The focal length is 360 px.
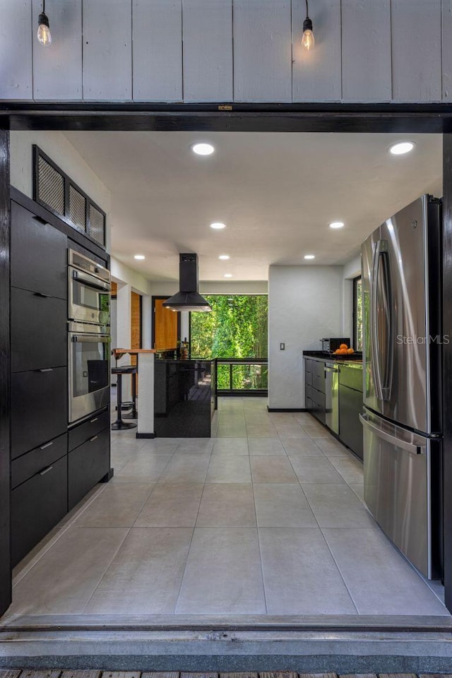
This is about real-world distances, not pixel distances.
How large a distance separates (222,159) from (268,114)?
1338 millimetres

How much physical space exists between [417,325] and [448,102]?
0.91 m

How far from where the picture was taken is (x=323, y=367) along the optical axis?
4.99 metres

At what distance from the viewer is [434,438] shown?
1676 mm

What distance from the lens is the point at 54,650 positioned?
1.36 m

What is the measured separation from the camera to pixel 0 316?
1.45m

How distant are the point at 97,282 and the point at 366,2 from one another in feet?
7.39

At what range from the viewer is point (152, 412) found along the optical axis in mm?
4547

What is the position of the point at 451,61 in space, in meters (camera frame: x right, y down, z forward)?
(0.83, -1.02, 1.33)

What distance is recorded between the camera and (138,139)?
7.68 ft

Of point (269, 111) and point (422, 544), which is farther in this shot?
point (422, 544)

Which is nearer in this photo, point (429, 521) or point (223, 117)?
point (223, 117)

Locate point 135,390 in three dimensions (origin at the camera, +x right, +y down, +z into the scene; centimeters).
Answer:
(-188, 108, 752)

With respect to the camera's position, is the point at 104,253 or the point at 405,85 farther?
the point at 104,253

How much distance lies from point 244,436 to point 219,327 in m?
4.07

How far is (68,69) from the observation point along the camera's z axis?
133 centimetres

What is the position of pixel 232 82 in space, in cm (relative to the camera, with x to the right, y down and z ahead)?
(2, -94, 133)

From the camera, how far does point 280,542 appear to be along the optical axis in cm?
208

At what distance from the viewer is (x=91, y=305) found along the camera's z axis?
8.82 ft

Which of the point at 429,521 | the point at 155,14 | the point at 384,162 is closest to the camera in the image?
the point at 155,14

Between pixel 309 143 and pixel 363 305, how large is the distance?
3.71ft

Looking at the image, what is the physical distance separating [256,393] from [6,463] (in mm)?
6966

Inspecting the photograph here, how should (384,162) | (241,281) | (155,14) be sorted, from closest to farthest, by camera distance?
1. (155,14)
2. (384,162)
3. (241,281)
